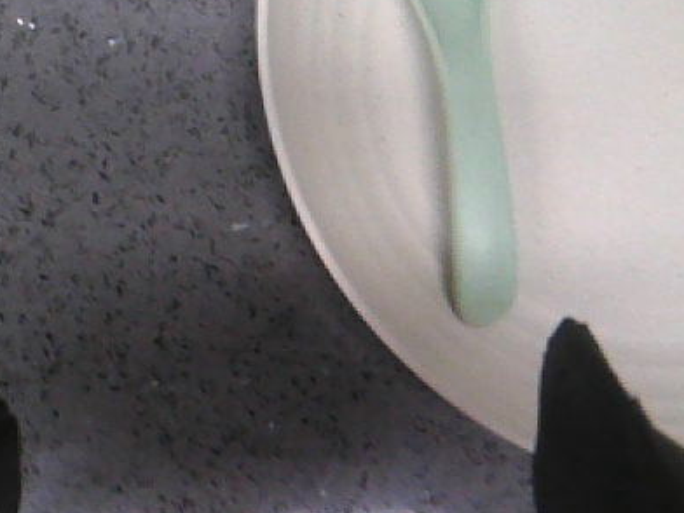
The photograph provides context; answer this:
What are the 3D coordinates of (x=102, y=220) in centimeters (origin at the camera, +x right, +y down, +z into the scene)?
(-6.6, -1.0, 23.2)

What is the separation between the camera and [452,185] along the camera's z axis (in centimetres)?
24.1

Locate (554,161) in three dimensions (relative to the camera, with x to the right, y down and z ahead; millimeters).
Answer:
(62, -28, 253)

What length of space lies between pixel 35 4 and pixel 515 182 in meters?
0.146

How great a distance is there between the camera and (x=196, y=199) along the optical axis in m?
0.237

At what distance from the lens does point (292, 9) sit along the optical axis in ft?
0.725

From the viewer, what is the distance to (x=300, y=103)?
22.0 centimetres

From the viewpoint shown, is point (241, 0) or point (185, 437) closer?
point (185, 437)

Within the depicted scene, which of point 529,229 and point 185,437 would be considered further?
point 529,229

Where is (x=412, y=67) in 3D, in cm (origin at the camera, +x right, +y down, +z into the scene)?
(2.1, -5.6, 25.2)

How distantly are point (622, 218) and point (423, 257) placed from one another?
60 millimetres

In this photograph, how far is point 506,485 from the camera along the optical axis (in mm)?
238

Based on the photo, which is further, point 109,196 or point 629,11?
point 629,11

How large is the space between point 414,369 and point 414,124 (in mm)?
73

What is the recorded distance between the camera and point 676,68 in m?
0.263

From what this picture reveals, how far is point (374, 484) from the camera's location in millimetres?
233

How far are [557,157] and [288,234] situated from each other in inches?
3.24

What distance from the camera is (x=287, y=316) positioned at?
23.6 cm

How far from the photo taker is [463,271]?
23.6cm

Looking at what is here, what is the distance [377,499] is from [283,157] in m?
0.096

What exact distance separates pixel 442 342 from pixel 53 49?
0.446 feet
